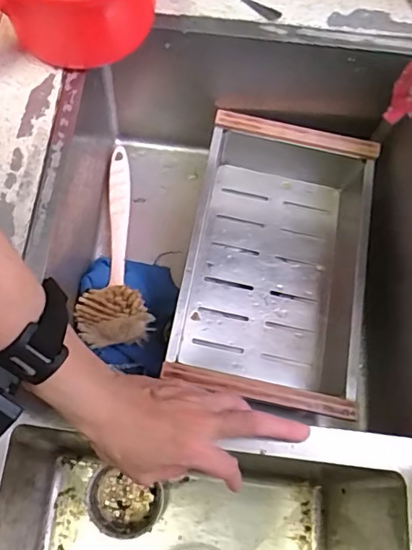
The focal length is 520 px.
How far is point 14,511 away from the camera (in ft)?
1.38

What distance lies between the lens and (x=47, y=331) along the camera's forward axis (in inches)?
12.52

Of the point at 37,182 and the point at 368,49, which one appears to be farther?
the point at 368,49

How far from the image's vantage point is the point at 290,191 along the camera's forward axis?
28.07 inches

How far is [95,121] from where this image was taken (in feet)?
2.17

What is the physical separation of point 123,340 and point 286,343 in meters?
0.20

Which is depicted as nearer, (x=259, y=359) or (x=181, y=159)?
(x=259, y=359)

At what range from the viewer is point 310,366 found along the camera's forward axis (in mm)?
630

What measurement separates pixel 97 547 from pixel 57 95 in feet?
1.51

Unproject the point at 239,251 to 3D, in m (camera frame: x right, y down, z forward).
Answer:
(0.039, -0.028, 0.671)

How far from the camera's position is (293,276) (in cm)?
66.9

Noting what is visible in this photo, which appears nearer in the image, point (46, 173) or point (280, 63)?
point (46, 173)

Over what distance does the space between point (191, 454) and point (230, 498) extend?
0.22 meters

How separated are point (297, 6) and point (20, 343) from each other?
1.545 feet

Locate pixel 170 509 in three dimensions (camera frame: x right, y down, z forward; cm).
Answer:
(-3.9, 25.0, 54.5)

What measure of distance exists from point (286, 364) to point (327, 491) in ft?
0.47

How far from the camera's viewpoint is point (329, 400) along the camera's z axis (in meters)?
0.54

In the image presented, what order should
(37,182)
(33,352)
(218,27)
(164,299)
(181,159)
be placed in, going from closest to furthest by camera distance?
(33,352) → (37,182) → (218,27) → (164,299) → (181,159)

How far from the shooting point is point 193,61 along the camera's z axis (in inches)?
23.06

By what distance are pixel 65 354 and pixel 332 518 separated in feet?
1.23

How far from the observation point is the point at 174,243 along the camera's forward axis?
664mm

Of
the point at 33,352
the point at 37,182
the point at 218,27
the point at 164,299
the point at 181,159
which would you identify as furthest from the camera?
the point at 181,159

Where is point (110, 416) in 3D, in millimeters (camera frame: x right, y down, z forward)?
(-69, 101, 361)
